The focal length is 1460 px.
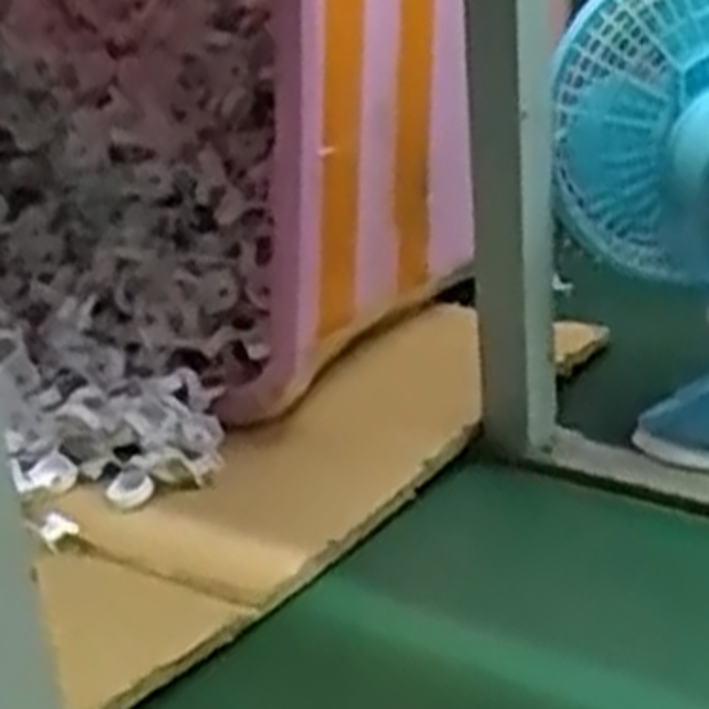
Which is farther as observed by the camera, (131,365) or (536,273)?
(131,365)

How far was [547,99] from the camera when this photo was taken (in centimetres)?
86.2

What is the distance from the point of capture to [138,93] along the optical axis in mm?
1082

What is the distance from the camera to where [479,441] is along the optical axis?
954 millimetres

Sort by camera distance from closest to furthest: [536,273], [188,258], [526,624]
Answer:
1. [526,624]
2. [536,273]
3. [188,258]

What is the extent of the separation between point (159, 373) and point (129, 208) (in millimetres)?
141

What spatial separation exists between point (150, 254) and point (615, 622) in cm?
43.4

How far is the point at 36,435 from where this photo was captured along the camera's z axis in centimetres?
97.3

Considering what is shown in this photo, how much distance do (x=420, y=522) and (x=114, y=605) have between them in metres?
0.192

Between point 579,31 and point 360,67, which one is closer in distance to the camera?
point 579,31

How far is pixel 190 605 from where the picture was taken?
80.6 centimetres

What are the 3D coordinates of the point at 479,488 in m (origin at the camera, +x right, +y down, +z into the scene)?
(0.076, 0.082, 0.889)

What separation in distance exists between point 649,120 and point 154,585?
1.309 ft

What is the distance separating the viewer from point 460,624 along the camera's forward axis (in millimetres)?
816

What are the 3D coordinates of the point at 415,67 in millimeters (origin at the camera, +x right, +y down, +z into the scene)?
(42, -199, 1033)

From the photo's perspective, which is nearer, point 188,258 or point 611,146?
point 611,146

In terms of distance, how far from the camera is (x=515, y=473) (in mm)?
894

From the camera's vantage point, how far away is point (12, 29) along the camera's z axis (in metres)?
1.125

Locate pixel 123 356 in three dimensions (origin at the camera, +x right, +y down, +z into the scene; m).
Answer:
(-0.162, 0.002, 1.030)

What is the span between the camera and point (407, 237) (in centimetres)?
107.2

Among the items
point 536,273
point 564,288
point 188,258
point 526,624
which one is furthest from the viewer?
point 564,288

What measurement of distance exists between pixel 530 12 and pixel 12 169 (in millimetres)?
508

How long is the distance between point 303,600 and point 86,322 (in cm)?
30.6
